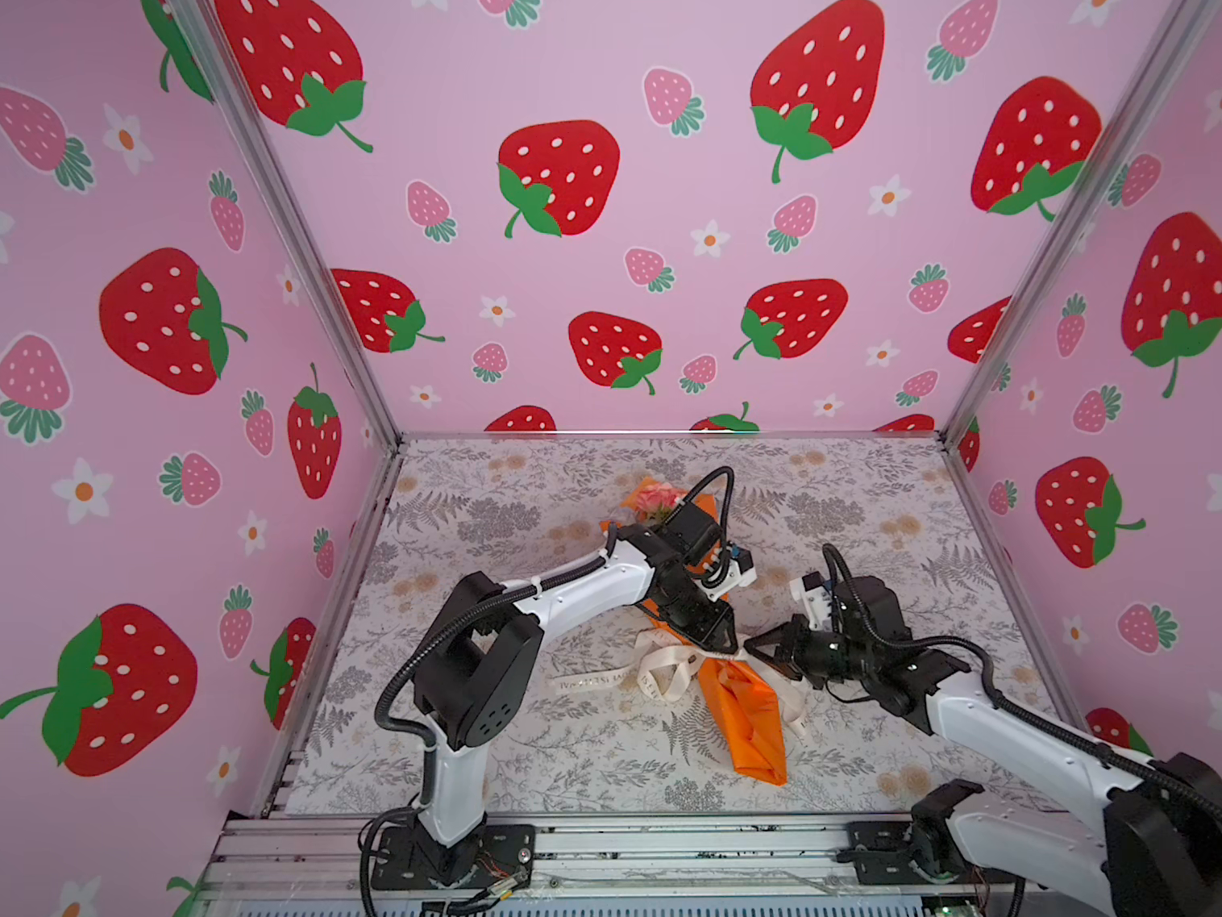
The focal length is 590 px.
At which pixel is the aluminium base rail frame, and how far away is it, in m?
(273, 877), 0.743 m
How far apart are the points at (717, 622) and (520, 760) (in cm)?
35.0
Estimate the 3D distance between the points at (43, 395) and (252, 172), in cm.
46.4
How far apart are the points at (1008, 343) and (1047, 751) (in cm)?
82.3
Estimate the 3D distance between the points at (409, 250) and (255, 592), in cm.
57.4
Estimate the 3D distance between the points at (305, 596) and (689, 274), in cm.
85.9
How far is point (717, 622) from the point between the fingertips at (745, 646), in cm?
9.7
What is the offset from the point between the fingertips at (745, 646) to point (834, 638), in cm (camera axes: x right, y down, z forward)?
9.5, -3.5, -9.6
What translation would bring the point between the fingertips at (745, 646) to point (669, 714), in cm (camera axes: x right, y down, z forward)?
-10.5, 11.2, 4.2
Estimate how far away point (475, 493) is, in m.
1.151
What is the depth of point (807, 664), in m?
0.744
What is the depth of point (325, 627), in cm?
100.9
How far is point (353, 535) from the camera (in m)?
1.131
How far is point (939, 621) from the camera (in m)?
0.971
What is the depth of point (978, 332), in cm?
109.1
